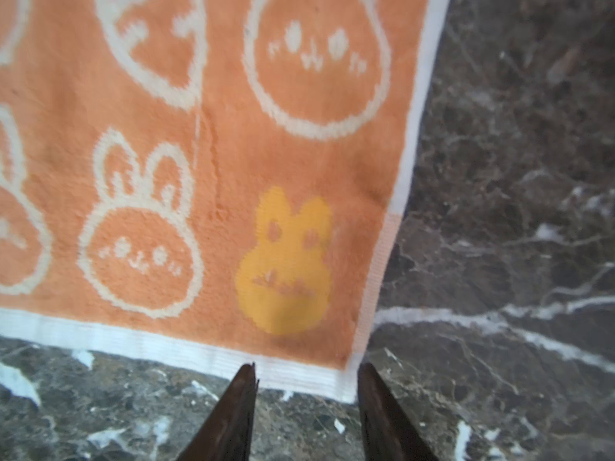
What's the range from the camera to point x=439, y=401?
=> 120 mm.
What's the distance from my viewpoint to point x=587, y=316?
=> 110 mm.
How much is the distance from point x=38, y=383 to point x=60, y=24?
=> 144 mm.
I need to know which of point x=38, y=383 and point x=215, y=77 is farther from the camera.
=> Point x=38, y=383.
